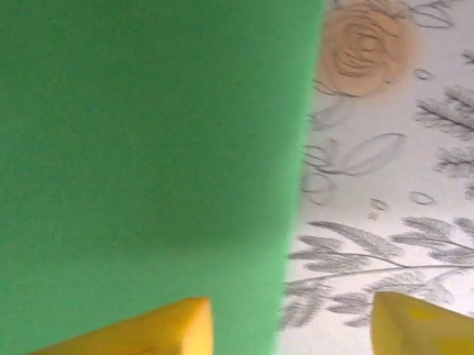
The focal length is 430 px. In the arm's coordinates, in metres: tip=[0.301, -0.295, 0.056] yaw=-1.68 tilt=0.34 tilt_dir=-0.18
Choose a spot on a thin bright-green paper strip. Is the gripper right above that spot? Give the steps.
Thin bright-green paper strip: at (138, 81)
Where the gripper would land: (288, 255)
Error right in the picture ≈ -0.043 m
Error up in the picture ≈ 0.054 m
Picture right, in the arm's axes = (cos(yaw), sin(yaw)) = (cos(-1.68), sin(-1.68)) = (-0.109, -0.994)
Picture up, in the arm's axes = (-sin(yaw), cos(yaw)) = (0.994, -0.109)
Move = error right × picture right + error up × picture up = -0.043 × (-0.109, -0.994) + 0.054 × (0.994, -0.109) = (0.058, 0.037) m
Goal = tip + move = (0.301, -0.295) + (0.058, 0.037) = (0.359, -0.258) m
Length of the move = √(0.058² + 0.037²) = 0.069 m
Lined up (within 0.02 m)? 0.069 ≥ 0.02, so no
